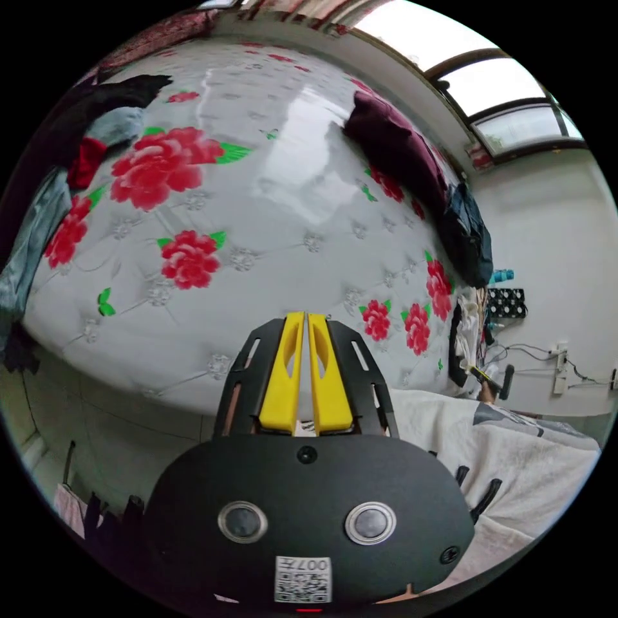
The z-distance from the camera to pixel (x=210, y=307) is 8.5 in.
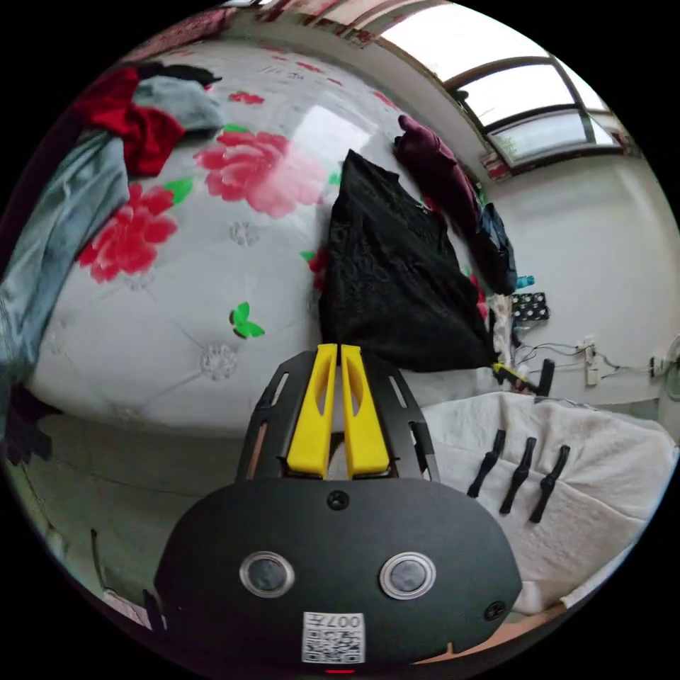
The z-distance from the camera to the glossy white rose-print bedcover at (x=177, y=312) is 5.9 in.
